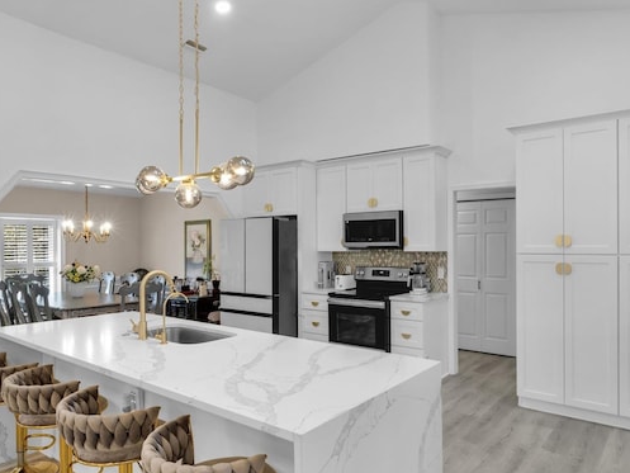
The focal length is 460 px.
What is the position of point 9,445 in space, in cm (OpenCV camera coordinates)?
(-203, 139, 317)

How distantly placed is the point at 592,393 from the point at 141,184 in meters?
3.60

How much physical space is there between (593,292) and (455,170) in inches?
73.7

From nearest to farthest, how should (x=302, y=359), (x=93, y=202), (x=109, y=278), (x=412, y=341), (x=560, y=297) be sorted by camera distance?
(x=302, y=359), (x=560, y=297), (x=412, y=341), (x=109, y=278), (x=93, y=202)

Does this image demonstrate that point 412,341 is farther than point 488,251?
No

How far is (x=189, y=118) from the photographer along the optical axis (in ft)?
18.1

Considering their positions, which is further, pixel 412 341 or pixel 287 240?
pixel 287 240

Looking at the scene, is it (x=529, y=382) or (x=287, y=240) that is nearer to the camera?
(x=529, y=382)

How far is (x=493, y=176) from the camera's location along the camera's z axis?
179 inches

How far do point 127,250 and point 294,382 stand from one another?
8670 mm

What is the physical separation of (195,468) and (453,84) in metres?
4.51

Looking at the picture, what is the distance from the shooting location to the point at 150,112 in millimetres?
5137

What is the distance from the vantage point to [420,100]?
475 centimetres

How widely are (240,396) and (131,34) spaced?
4.14 metres

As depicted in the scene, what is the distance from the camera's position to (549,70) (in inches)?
167

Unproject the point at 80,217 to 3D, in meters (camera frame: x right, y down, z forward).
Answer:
(-4.41, -0.36, 8.92)

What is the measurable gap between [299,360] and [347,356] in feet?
0.78

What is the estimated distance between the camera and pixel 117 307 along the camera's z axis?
6.29 meters

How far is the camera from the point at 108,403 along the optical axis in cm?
259

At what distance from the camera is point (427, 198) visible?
4611 mm

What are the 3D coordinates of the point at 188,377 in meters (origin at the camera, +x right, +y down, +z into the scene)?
(-0.53, 0.59, 1.96)

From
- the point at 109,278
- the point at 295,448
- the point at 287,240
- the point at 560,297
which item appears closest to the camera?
the point at 295,448

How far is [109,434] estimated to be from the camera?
1.91 metres
